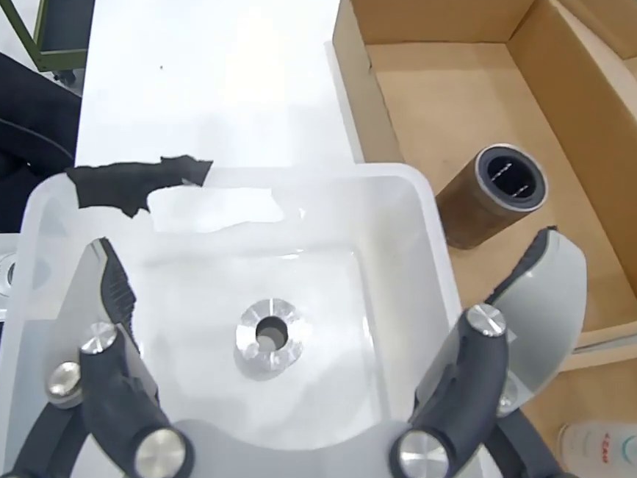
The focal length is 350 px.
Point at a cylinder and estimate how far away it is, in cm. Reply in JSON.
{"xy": [494, 198], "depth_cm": 21.5}
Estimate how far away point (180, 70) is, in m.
0.330
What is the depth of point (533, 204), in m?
0.217
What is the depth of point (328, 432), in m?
0.217
